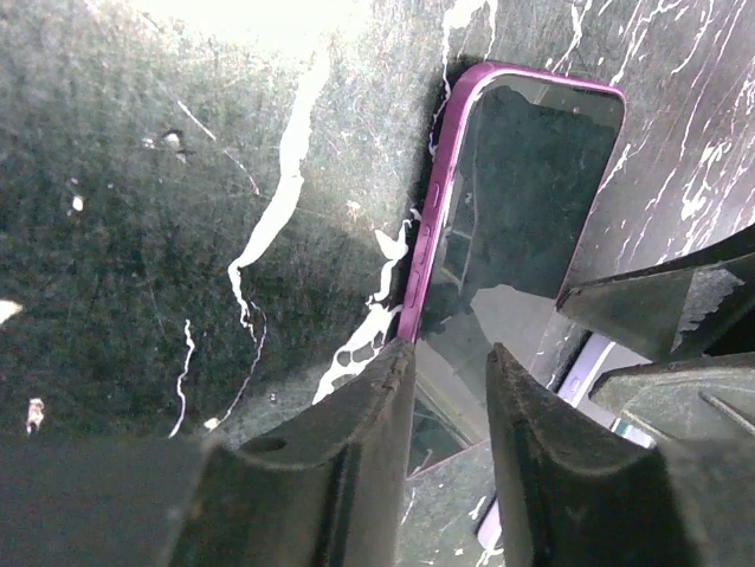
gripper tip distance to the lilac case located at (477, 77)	74 mm
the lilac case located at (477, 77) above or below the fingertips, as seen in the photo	above
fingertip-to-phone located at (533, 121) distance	69 mm
